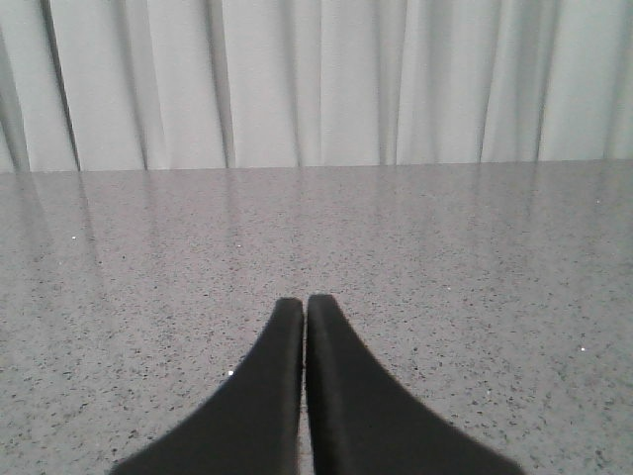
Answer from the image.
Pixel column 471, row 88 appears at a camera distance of 71.8 centimeters.
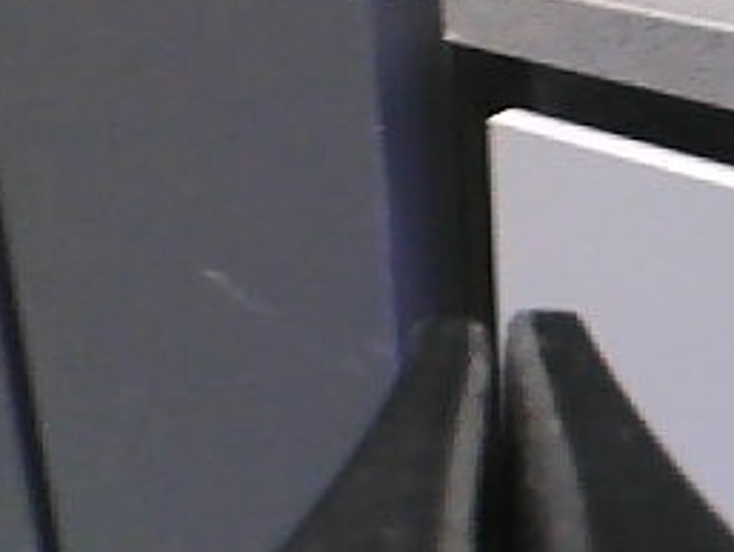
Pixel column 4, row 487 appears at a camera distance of 137.6 centimeters.
